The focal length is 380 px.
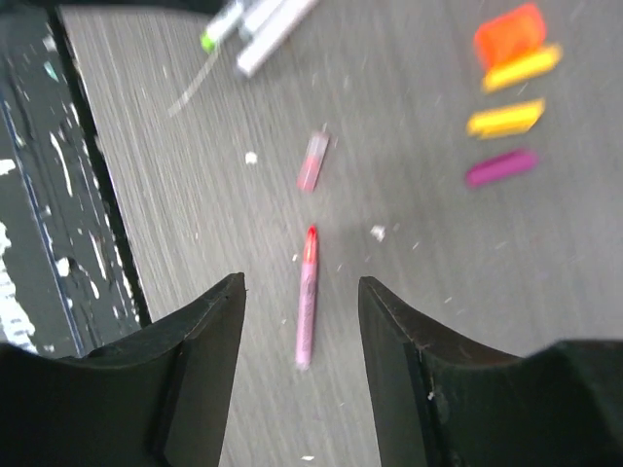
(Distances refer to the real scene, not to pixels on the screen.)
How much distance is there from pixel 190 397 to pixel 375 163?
214mm

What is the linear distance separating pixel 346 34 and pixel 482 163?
0.127 metres

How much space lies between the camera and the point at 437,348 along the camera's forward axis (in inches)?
3.02

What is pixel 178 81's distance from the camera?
28.2 cm

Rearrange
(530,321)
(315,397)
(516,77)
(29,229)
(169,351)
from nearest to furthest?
(169,351) → (516,77) → (530,321) → (315,397) → (29,229)

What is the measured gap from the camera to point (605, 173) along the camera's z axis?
24.2 cm

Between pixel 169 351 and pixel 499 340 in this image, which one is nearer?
pixel 169 351

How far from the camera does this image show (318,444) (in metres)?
0.293

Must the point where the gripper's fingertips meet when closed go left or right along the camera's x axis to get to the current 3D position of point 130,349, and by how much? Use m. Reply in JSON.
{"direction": "left", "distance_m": 0.033}

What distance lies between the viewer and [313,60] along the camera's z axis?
0.265 metres

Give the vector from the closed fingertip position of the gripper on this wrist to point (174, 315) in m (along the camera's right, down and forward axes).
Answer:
(-0.032, 0.003, -0.049)

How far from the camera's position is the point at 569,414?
0.037m

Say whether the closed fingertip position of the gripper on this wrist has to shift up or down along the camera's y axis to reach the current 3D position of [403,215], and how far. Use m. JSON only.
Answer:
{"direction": "up", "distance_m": 0.033}

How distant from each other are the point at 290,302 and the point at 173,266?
96 millimetres

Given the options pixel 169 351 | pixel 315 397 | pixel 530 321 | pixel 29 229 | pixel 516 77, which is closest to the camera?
pixel 169 351

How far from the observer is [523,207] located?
0.828 ft

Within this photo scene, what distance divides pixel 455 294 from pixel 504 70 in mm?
148

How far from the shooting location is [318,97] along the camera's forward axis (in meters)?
0.267

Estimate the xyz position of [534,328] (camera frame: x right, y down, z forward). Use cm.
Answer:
(15.6, 6.2, 25.9)

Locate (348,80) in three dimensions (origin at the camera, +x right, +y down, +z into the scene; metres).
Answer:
(0.029, -0.109, 0.262)

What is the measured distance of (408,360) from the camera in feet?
0.265

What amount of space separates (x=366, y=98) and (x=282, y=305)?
0.521ft

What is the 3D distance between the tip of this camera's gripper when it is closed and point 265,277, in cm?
14.0

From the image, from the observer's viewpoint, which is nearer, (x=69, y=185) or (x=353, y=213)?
(x=353, y=213)

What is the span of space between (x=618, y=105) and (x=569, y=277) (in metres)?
0.112

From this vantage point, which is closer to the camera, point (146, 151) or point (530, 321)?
point (530, 321)

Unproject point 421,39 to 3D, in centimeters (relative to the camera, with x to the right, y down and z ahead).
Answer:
(7.6, -13.2, 25.2)
